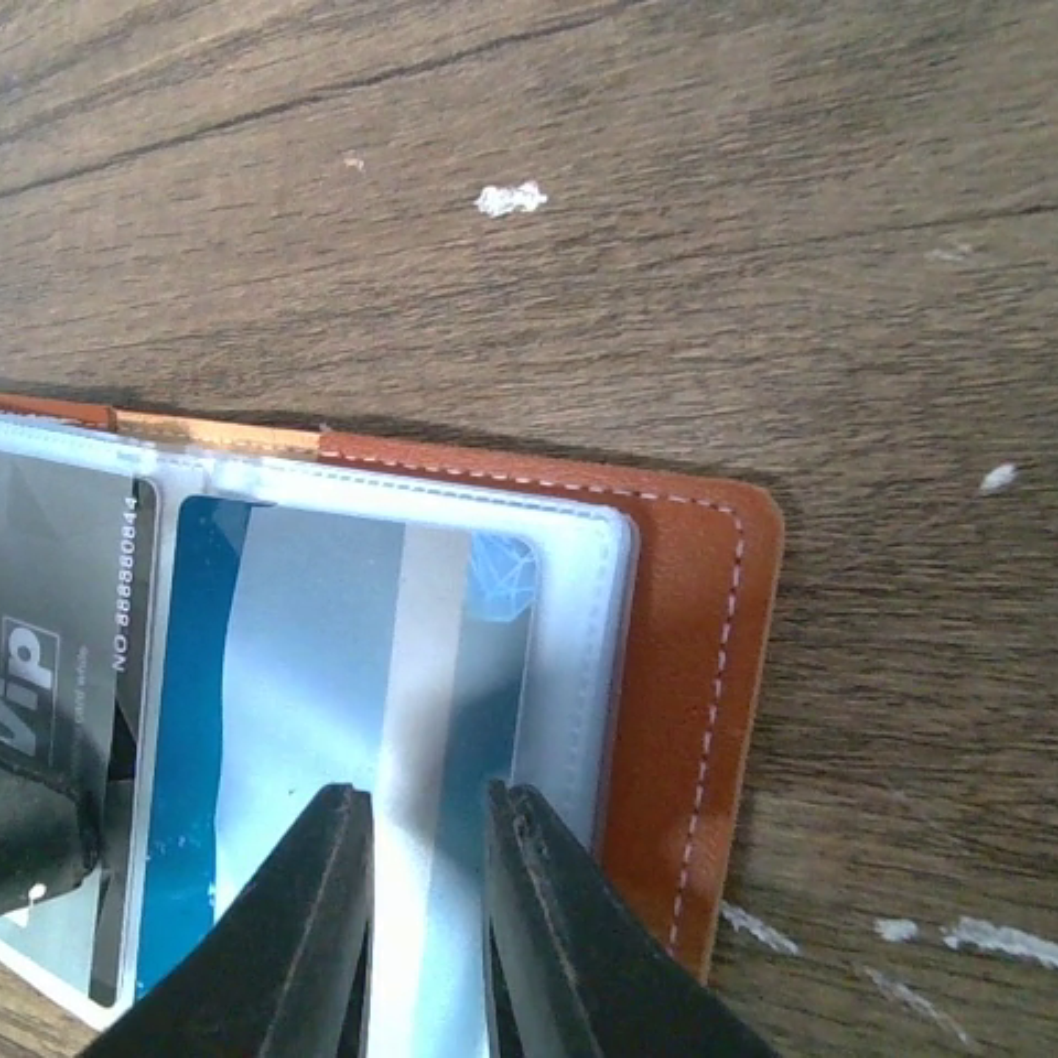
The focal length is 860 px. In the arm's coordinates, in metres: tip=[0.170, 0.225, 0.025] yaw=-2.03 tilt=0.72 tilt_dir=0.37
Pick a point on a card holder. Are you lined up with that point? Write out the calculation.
Card holder: pixel (710, 530)
Spot straight below the gripper: (453, 826)
Error right in the image: about 0.027 m
Error up in the image: about 0.035 m
Image right, in the arm's axes = (cos(yaw), sin(yaw)) = (cos(-2.03), sin(-2.03)) = (-0.443, -0.896)
Image up, in the arm's axes = (-sin(yaw), cos(yaw)) = (0.896, -0.443)
Move = error right * image right + error up * image up = 0.027 * (-0.443, -0.896) + 0.035 * (0.896, -0.443) = (0.019, -0.040) m
New position = tip + move = (0.170, 0.225) + (0.019, -0.040) = (0.189, 0.185) m
Distance to move = sqrt(0.019^2 + (-0.040)^2) = 0.044 m
Lined up (within 0.02 m)? 0.044 >= 0.02, so no
